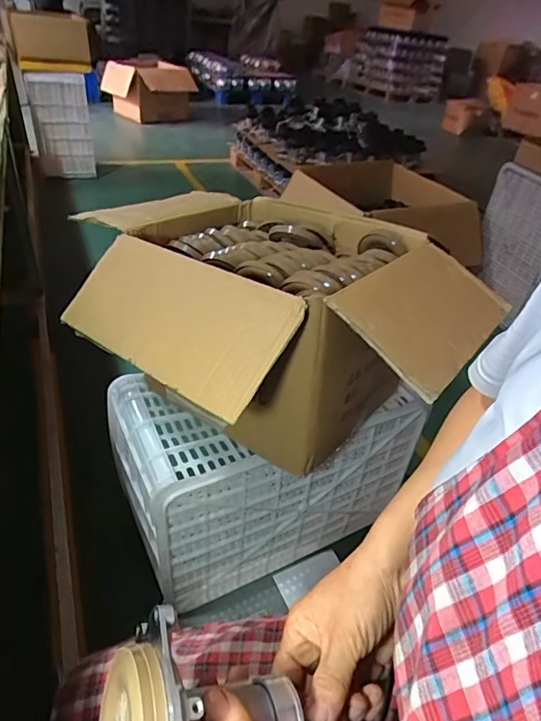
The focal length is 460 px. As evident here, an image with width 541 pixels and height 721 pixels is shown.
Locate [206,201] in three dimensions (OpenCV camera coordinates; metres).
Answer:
(-0.135, -0.334, 0.961)

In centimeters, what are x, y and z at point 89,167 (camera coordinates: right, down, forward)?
(-93.4, -99.4, 235.4)

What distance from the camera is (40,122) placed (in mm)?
2086

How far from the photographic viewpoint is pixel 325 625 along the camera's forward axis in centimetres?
32.0

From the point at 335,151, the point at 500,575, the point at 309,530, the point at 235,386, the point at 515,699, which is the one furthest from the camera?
the point at 335,151

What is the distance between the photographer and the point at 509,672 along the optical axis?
0.179 m

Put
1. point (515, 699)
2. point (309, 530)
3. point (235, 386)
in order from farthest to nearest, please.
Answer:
point (309, 530)
point (235, 386)
point (515, 699)

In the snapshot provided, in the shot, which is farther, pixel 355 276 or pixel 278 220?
pixel 278 220

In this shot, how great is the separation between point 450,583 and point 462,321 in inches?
20.32

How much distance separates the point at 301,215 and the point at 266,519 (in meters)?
0.613

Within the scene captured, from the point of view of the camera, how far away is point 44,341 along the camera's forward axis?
4.875ft

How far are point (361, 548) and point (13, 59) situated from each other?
91.66 inches

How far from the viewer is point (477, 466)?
234 millimetres

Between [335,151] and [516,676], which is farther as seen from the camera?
[335,151]

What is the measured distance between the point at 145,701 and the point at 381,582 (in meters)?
0.171

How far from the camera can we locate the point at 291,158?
236.8 centimetres

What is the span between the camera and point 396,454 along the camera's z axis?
1036 mm

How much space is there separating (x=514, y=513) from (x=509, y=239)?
1.958 metres

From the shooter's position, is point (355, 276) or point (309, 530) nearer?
point (355, 276)

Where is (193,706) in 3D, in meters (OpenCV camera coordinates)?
(-0.040, 0.177, 0.234)

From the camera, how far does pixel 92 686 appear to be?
1.481 ft

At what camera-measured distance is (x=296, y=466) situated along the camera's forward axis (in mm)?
725

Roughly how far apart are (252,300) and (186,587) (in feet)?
2.186
